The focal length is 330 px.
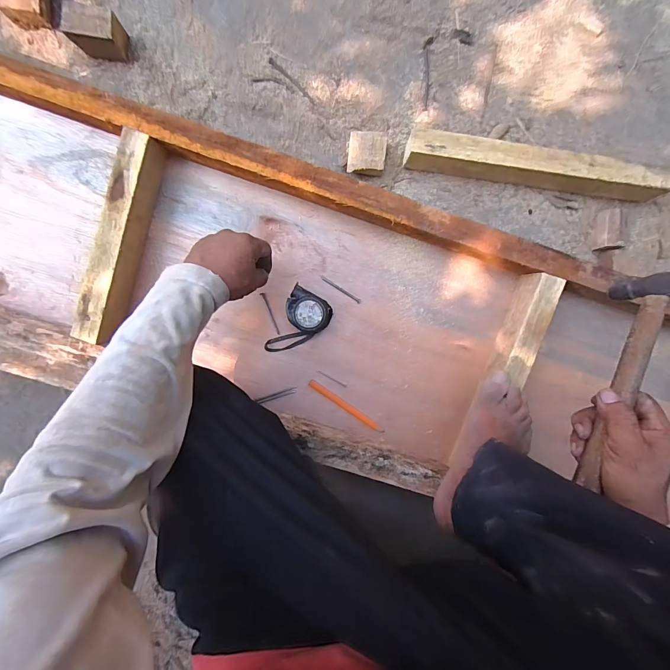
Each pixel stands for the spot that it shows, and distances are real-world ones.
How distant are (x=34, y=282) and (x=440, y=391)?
0.668m

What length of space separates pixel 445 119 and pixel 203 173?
402 millimetres

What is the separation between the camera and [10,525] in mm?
198

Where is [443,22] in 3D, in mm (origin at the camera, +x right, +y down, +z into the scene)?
(176, -507, 543)

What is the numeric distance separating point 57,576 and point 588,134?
2.789 ft

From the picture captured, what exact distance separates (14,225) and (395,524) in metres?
0.731

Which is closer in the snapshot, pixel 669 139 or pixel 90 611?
pixel 90 611

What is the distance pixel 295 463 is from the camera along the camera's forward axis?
0.349 meters

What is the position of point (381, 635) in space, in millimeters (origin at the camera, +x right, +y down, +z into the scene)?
(37, 237, 264)

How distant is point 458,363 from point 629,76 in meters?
0.560

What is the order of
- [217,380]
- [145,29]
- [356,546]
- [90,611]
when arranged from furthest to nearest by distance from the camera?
1. [145,29]
2. [217,380]
3. [356,546]
4. [90,611]

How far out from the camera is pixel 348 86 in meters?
0.549

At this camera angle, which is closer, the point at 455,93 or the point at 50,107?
the point at 50,107

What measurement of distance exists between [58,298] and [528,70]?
0.847 metres

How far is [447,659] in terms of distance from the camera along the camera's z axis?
0.242 metres

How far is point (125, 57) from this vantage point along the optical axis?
51.9cm

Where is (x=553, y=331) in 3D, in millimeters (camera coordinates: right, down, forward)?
(369, -6, 564)

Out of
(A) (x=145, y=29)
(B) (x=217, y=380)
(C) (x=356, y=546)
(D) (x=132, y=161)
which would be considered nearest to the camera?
(C) (x=356, y=546)

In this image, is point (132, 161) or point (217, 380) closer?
point (217, 380)

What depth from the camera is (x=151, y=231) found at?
51.3 cm

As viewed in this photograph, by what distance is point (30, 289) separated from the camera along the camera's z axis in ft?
1.705

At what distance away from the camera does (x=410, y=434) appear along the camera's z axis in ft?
1.834

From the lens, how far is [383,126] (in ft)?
1.824
